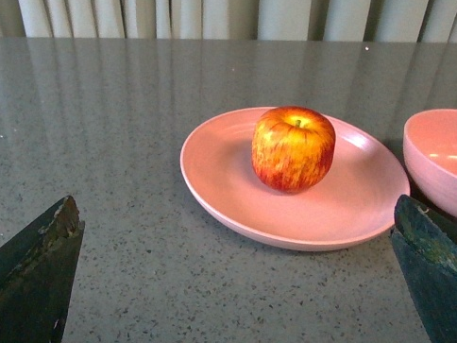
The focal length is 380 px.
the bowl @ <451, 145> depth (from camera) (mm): 363
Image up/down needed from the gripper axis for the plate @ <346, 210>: down
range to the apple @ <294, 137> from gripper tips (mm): 203
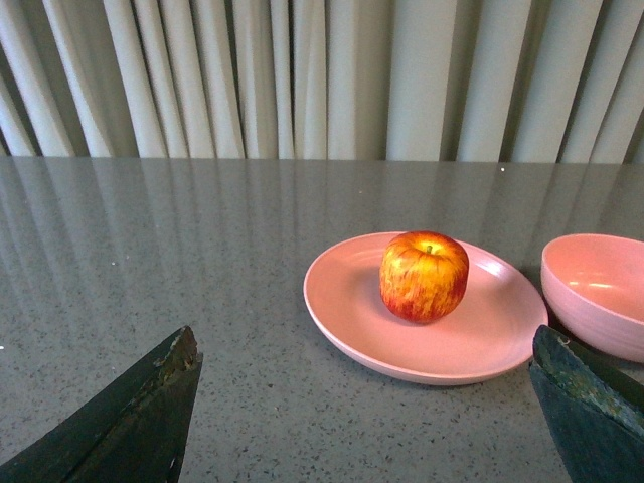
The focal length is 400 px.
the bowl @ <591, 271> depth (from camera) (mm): 363
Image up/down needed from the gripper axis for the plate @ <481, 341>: down
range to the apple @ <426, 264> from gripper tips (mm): 203
